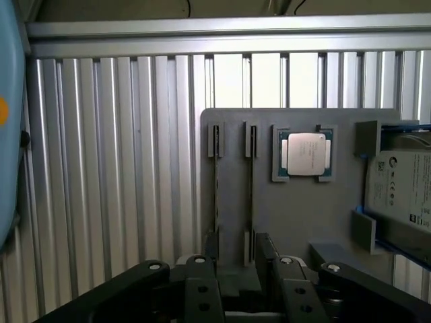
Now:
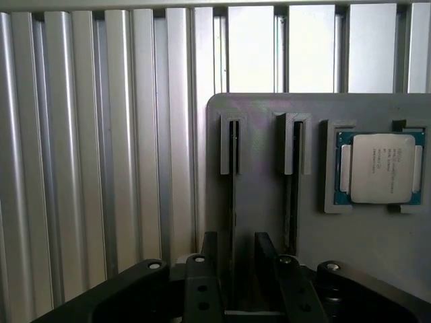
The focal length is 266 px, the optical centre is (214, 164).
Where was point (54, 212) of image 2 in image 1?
[105, 184]
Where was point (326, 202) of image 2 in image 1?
[273, 174]
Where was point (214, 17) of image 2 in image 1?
[205, 60]
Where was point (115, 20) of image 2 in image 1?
[144, 63]
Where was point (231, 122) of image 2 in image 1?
[214, 126]
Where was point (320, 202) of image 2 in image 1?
[271, 175]
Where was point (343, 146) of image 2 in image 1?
[282, 140]
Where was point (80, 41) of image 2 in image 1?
[122, 76]
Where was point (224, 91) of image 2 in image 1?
[212, 107]
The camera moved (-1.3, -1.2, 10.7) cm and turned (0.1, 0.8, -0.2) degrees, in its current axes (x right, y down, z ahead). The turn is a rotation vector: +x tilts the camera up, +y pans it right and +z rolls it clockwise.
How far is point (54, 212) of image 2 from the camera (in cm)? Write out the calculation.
Match in image 1: (105, 184)
Lens distortion: small
Without the rotation = (105, 184) rotated by (-0.1, -0.8, 0.2) degrees = (101, 184)
Parallax in x = 101 - 54 = 47 px
Pixels from centre = 101 - 214 = -113 px
Depth = (focal length * move right - pixels from centre * move ahead) / parallax = (266 * (-1.3) - (-113) * 10.7) / 47 = (-345.8 - (-1209.1)) / 47 = 863.3 / 47 = 18.4 cm
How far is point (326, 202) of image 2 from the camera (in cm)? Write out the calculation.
Match in image 1: (273, 174)
Lens distortion: small
Without the rotation = (273, 174) rotated by (-0.1, -0.8, 0.2) degrees = (269, 175)
Parallax in x = 269 - 326 = -57 px
Pixels from centre = 269 - 214 = 55 px
Depth = (focal length * move right - pixels from centre * move ahead) / parallax = (266 * (-1.3) - 55 * 10.7) / (-57) = (-345.8 - 588.5) / (-57) = -934.3 / (-57) = 16.4 cm
